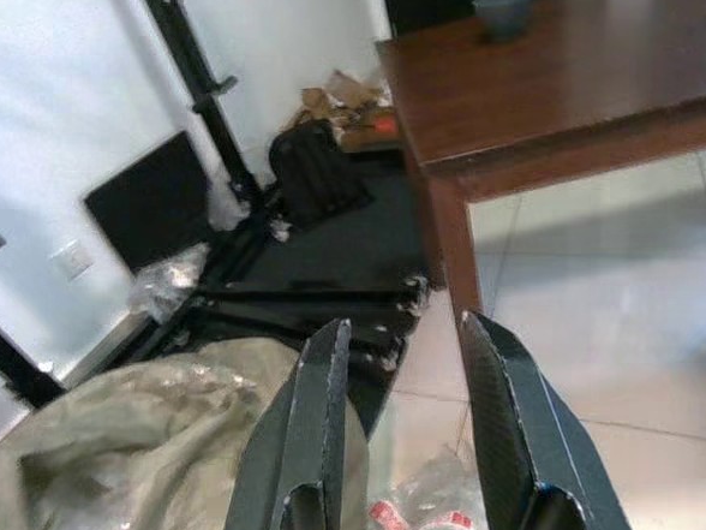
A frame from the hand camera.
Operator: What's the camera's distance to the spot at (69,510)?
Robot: 0.617m
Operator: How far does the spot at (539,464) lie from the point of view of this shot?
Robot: 0.069m
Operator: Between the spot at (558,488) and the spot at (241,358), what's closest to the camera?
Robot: the spot at (558,488)
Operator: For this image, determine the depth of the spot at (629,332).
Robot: 1.111m
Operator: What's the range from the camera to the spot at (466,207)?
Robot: 0.571m
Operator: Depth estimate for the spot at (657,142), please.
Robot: 0.527m
